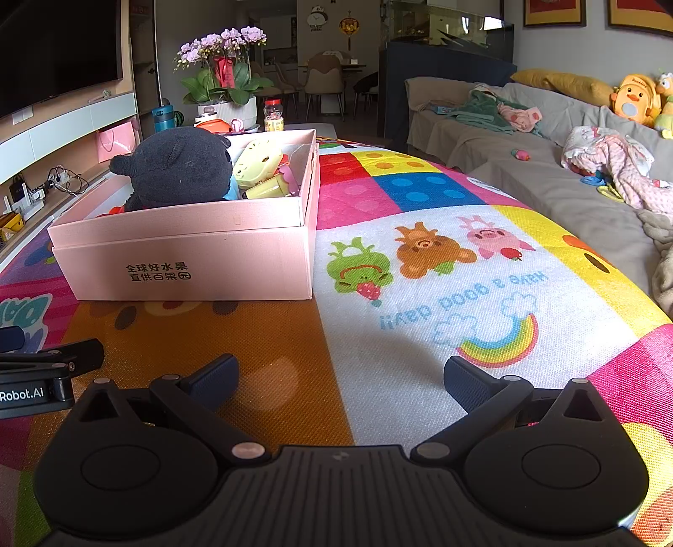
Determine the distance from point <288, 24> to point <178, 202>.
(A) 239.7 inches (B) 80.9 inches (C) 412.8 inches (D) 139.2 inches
(A) 239.7 inches
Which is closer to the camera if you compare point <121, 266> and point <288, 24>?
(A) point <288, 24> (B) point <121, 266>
(B) point <121, 266>
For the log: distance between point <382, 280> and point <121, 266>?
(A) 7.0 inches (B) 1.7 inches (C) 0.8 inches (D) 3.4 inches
(A) 7.0 inches
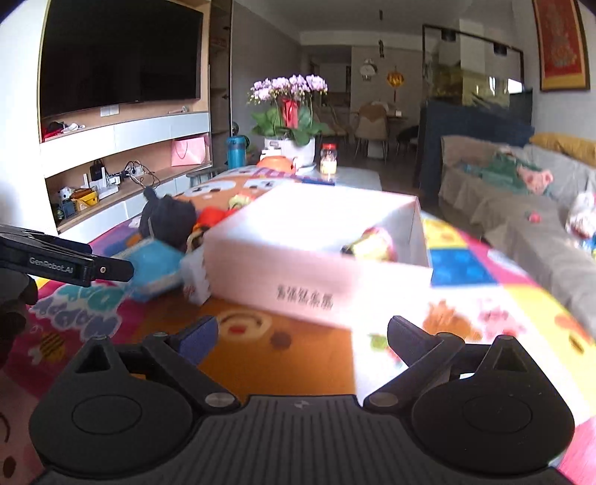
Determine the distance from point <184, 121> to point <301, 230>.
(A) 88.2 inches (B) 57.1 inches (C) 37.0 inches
(A) 88.2 inches
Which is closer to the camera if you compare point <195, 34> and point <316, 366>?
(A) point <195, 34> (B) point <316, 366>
(B) point <316, 366>
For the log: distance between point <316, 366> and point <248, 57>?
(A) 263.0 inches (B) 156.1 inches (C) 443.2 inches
(B) 156.1 inches
